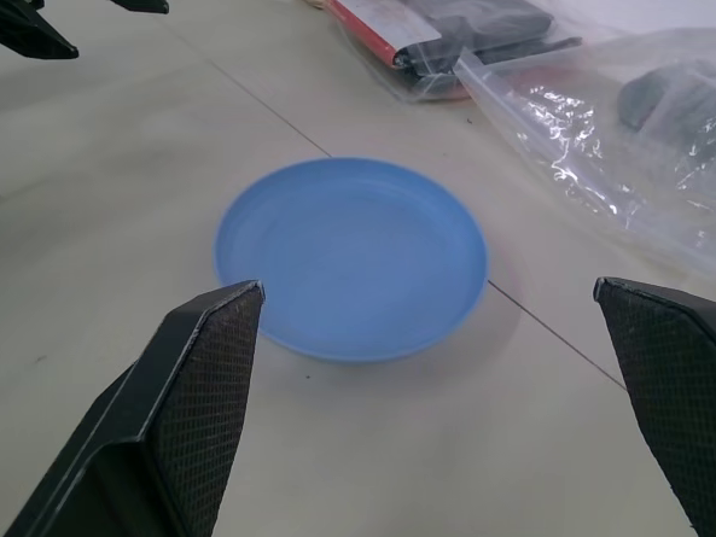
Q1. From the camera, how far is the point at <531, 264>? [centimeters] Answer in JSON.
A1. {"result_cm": 38.4}

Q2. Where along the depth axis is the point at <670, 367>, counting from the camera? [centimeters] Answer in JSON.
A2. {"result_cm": 7.7}

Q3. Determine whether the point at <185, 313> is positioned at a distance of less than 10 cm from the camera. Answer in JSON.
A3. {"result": true}

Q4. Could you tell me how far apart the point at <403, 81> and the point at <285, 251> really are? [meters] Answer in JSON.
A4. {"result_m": 0.303}

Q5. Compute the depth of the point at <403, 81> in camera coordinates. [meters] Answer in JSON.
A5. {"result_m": 0.556}

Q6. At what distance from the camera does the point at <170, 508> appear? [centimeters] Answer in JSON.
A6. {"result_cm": 6.3}

